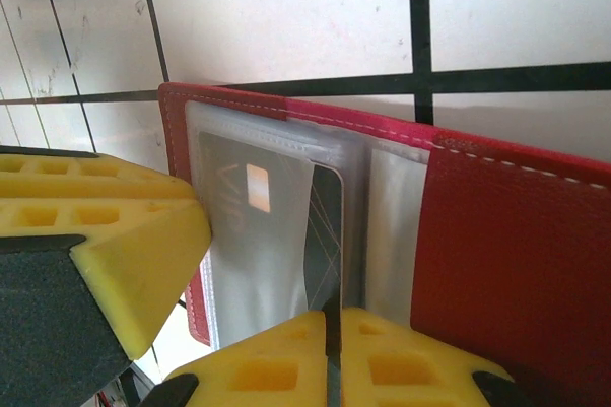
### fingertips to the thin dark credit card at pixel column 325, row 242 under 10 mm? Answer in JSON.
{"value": false}

